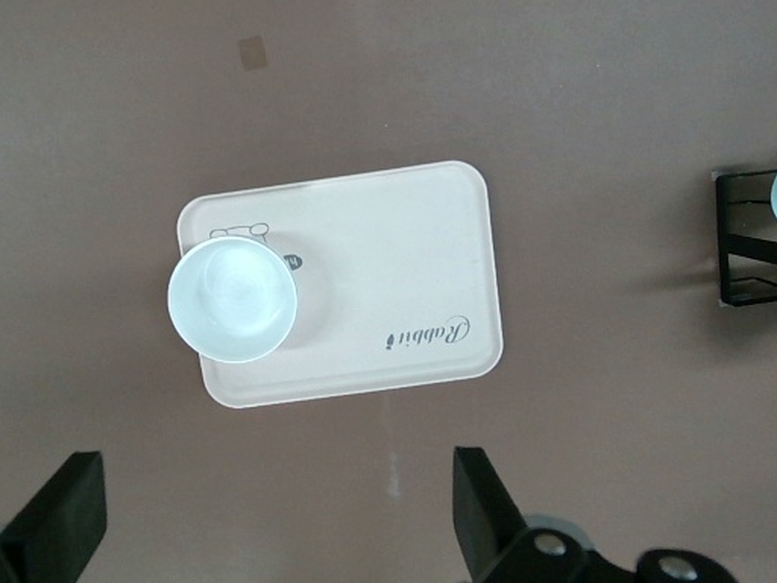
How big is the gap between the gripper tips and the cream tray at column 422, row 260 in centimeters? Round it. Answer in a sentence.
That's about 44 cm.
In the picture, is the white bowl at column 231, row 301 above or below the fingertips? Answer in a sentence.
In the picture, the white bowl at column 231, row 301 is above the fingertips.
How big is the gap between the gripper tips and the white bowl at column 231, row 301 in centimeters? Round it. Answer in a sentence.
That's about 42 cm.
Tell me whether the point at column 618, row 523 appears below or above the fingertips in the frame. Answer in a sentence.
In the frame, the point at column 618, row 523 is below the fingertips.
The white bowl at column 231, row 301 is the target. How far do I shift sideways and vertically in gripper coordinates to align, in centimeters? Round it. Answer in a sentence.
Move 8 cm to the left and 4 cm down.
